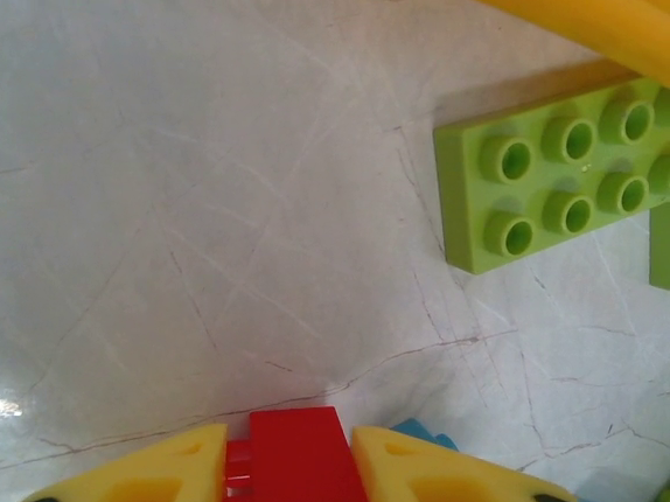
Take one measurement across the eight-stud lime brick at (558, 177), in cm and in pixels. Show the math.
Real size ≈ 2.9 cm
Opposite edges: (541, 106), (573, 236)
Size in pixels = √((573 − 541)² + (236 − 106)²) = 134 px
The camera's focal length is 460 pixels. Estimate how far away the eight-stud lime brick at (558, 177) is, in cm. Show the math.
Depth = focal length × real size / size in pixels = 460 × 2.9 / 134 = 10.0 cm
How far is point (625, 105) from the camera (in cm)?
9.7
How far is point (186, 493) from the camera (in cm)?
6.4
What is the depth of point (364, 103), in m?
0.09
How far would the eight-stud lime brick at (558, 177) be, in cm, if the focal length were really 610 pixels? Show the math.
Depth = focal length × real size / size in pixels = 610 × 2.9 / 134 = 13.2 cm
